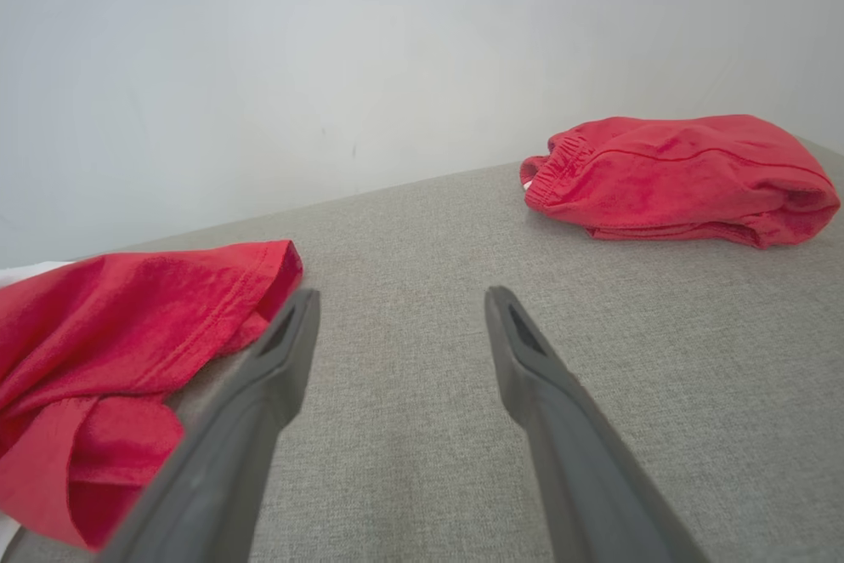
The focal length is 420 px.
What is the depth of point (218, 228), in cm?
43.0
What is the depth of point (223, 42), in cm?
48.7
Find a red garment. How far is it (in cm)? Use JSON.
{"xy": [713, 177], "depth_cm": 21.8}
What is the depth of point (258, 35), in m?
0.484
